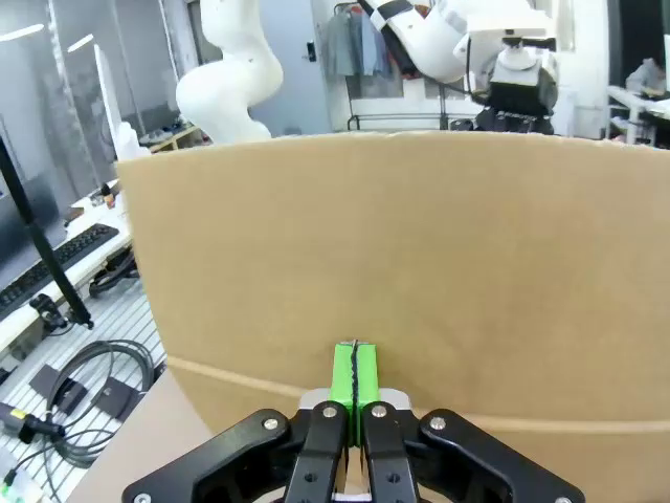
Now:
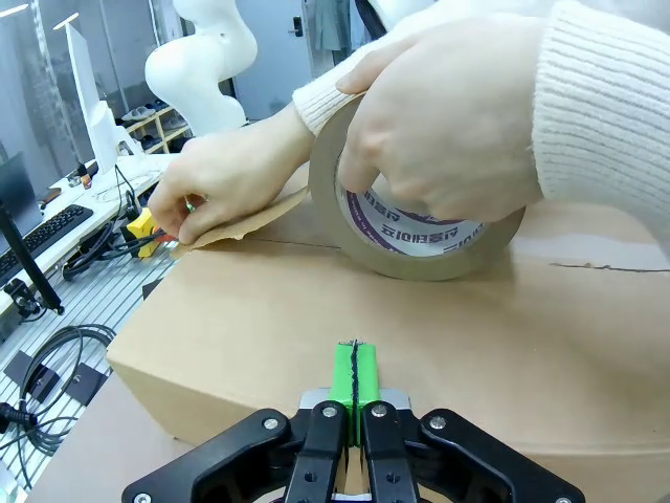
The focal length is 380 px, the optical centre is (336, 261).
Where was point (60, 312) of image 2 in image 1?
[90, 327]
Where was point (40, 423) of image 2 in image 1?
[67, 435]
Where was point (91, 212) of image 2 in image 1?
[117, 231]
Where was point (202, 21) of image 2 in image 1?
[229, 46]
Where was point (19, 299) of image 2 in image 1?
[45, 313]
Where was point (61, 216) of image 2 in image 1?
[86, 234]
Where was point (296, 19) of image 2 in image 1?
[310, 44]
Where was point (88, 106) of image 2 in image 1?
[115, 126]
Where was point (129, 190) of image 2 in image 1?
hidden
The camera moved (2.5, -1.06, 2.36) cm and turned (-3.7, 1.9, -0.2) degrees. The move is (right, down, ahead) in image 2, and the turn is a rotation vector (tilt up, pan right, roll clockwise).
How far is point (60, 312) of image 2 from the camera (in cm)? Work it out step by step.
Match in image 1: (90, 327)
Lens distortion: too large to triangulate
Depth ≈ 51.0 cm
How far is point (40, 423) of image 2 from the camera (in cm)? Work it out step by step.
Match in image 1: (67, 435)
Lens distortion: too large to triangulate
Depth ≈ 41.0 cm
